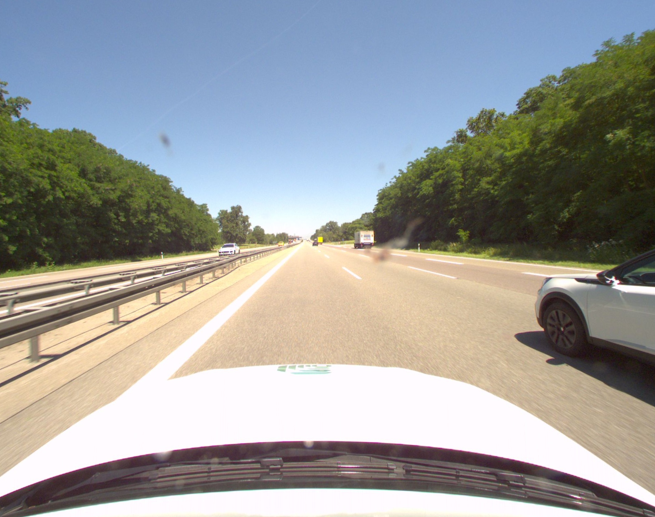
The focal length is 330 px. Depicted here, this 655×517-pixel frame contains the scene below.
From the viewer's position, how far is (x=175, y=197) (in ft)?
210

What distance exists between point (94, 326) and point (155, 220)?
2176 inches

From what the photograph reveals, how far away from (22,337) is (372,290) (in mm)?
8400

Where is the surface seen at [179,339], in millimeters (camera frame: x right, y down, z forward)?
(-2388, 1276, 5278)

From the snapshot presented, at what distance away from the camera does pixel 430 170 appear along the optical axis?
57.4 metres

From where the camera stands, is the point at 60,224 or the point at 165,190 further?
the point at 165,190

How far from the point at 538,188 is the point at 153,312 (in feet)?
103

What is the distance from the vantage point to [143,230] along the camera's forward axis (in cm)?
5079

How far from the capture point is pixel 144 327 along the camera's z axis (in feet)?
19.5

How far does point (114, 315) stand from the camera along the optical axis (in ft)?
23.3

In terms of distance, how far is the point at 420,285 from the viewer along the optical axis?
1155 cm

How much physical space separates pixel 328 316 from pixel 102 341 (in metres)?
4.00

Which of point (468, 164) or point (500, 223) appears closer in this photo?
point (500, 223)

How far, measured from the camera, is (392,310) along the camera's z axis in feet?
24.1

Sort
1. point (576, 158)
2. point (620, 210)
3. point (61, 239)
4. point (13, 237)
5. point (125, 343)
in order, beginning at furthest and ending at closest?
point (61, 239) > point (13, 237) > point (576, 158) > point (620, 210) > point (125, 343)

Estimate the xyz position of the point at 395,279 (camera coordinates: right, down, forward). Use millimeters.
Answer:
(2544, 788, 13195)

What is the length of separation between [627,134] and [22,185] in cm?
4463

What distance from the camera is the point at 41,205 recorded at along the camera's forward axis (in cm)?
3424

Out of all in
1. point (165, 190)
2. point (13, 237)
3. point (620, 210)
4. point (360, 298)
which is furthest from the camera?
point (165, 190)

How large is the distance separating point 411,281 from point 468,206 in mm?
39510

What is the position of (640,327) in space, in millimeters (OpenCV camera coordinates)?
(3161, 684, 3742)

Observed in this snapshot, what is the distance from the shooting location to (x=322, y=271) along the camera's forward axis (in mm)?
16696
